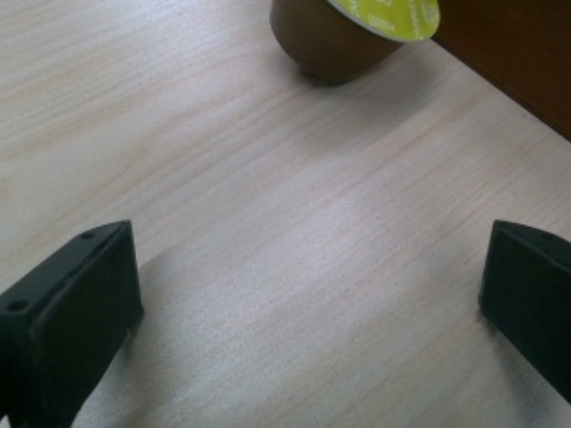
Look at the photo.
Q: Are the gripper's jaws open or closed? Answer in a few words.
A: Open, wide apart
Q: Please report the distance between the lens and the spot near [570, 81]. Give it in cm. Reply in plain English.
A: I'd say 11.8 cm.
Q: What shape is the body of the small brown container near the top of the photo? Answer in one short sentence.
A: It is a round cup that narrows towards its base.
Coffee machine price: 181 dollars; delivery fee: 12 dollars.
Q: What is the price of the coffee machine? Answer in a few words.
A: 181 dollars
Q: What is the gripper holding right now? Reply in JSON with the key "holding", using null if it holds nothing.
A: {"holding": null}
